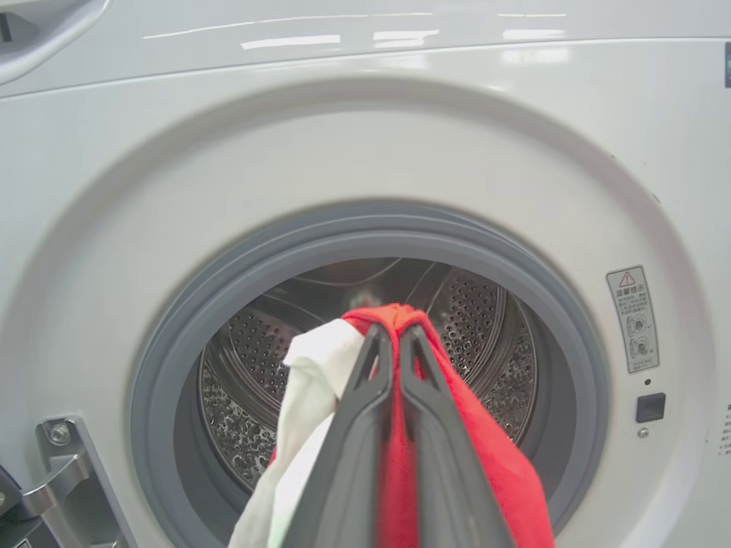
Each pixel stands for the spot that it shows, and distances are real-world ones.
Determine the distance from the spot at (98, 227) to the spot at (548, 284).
10.0 inches

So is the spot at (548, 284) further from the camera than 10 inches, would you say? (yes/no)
no

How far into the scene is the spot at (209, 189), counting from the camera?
7.9 inches

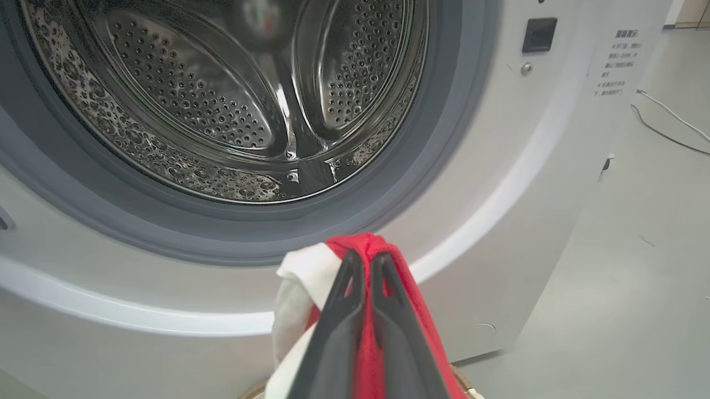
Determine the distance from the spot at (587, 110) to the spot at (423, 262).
7.5 inches

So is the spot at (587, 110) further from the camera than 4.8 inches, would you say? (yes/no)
yes

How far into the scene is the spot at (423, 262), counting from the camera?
12.3 inches

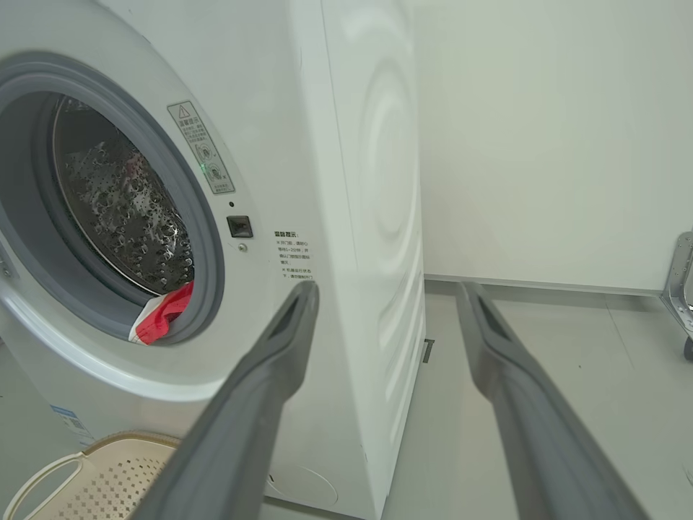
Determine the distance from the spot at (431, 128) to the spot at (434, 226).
9.3 inches

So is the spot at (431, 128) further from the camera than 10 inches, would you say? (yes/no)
yes

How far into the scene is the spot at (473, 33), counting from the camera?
28.6 inches

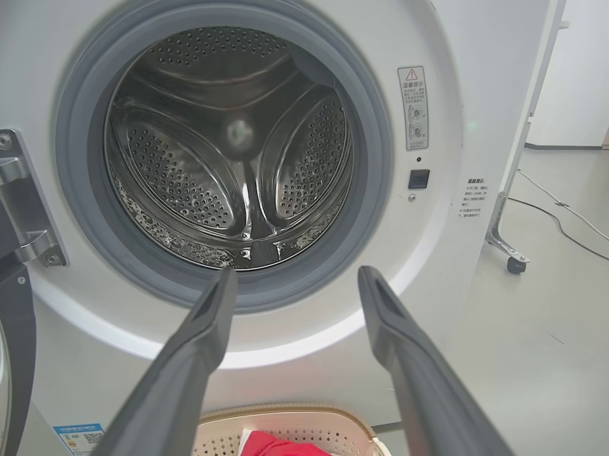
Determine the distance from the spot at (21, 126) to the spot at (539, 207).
76.0 inches

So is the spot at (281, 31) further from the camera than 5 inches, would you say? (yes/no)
yes

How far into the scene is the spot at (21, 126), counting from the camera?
9.9 inches

